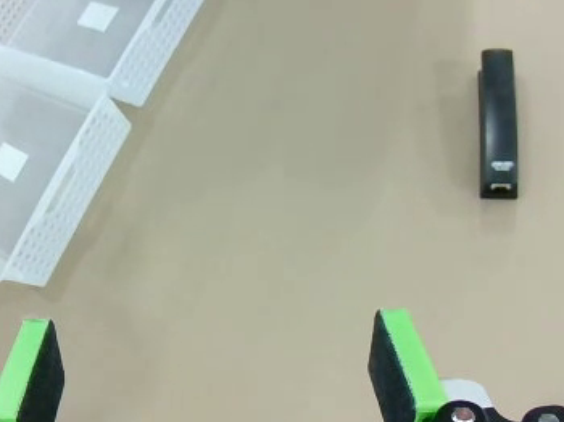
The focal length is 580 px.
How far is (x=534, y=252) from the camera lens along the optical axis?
443mm

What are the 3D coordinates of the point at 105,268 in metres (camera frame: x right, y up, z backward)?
(-0.169, -0.057, -0.546)

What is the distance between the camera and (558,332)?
0.42 metres

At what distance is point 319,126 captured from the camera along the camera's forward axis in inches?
20.90

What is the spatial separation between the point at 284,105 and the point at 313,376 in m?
0.25

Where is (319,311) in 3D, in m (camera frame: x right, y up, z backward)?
(0.032, -0.083, -0.478)

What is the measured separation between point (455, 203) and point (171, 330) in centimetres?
26.7

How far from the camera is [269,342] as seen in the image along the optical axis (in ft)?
1.58

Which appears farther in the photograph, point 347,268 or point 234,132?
point 234,132

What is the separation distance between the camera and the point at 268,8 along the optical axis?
58.8 cm

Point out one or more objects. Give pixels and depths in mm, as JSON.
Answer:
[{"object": "stapler", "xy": [498, 123], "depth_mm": 441}]

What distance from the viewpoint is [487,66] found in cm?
45.3

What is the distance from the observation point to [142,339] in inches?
20.17

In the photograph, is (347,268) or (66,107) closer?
(347,268)

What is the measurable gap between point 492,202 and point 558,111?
103mm

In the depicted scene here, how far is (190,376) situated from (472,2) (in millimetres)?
434

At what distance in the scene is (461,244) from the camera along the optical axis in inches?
18.22

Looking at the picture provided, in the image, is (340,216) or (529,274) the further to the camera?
(340,216)
